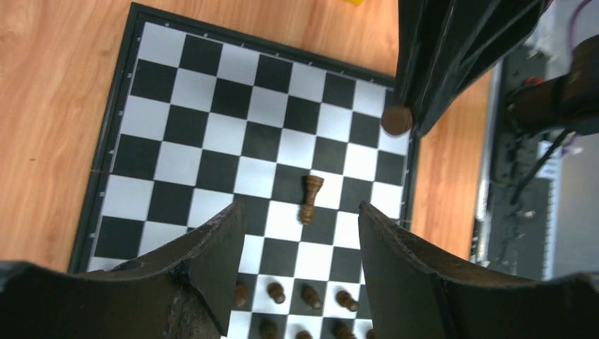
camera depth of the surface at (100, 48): 11.3 inches.
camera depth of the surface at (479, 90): 15.8 inches.
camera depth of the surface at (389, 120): 6.2 inches.
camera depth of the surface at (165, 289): 2.4 inches.
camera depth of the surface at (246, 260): 11.3 inches.
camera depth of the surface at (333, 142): 12.6 inches.
